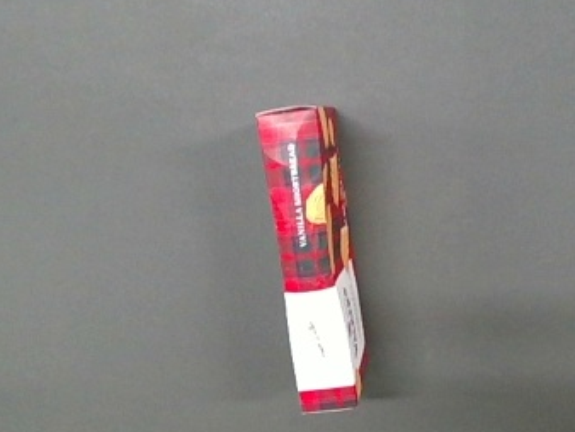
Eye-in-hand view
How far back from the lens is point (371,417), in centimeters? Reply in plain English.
The estimated depth of point (371,417) from the camera is 56 centimeters.
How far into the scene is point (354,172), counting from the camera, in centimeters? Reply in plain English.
Measured from the camera, point (354,172) is 53 centimeters away.
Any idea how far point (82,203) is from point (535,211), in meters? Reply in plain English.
Measured point to point, point (82,203) and point (535,211) are 0.37 meters apart.
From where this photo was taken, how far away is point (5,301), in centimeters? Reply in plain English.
From where the picture was taken, point (5,301) is about 60 centimeters away.
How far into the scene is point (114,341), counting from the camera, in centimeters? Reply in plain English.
The z-distance from the camera to point (114,341) is 59 centimeters.
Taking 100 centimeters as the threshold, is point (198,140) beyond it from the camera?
no
